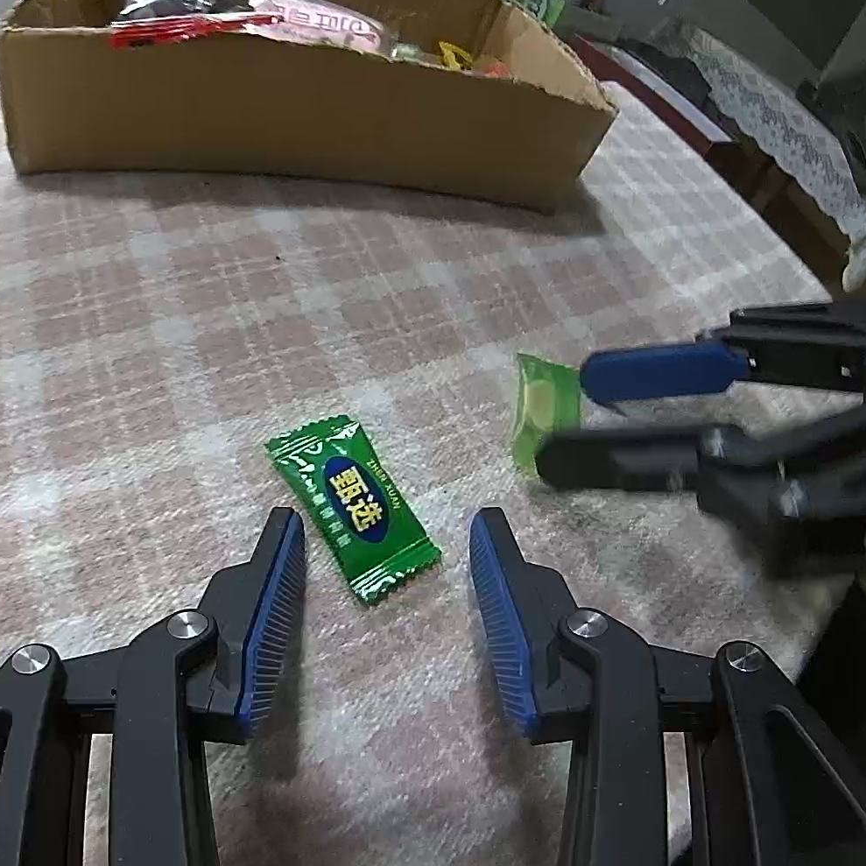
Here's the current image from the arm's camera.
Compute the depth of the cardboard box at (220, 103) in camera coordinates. About 16.5 centimetres
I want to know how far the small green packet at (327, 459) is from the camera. About 13.3 centimetres
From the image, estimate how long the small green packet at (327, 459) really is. About 4.6 centimetres
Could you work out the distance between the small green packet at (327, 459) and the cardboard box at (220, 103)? About 12.9 centimetres
